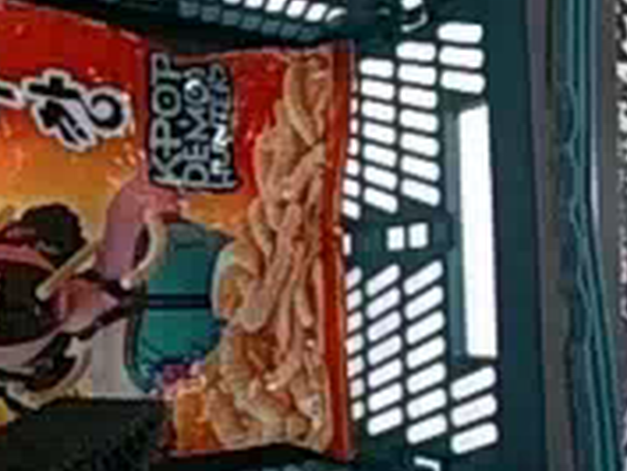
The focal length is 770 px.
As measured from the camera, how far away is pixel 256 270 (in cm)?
29.0

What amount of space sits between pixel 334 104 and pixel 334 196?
0.125 ft

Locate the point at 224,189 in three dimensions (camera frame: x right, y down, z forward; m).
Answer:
(-0.030, -0.017, 0.285)

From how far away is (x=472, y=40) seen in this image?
0.863 feet

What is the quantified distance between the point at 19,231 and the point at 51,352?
38 millimetres

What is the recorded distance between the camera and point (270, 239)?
294 mm

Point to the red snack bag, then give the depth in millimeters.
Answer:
(51, 249), 254 millimeters

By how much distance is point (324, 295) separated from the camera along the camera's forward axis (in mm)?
312

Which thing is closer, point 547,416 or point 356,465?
point 547,416

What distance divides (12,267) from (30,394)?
3.9 cm

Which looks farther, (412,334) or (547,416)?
(412,334)

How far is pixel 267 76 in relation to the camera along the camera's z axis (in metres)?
0.304

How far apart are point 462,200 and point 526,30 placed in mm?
64

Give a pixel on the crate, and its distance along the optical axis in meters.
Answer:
(582, 214), 0.221 meters

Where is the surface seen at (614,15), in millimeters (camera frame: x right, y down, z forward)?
(691, -507, 1659)

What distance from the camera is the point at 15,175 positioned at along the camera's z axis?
0.251m

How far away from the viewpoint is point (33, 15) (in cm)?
26.5

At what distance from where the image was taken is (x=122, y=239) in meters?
0.264
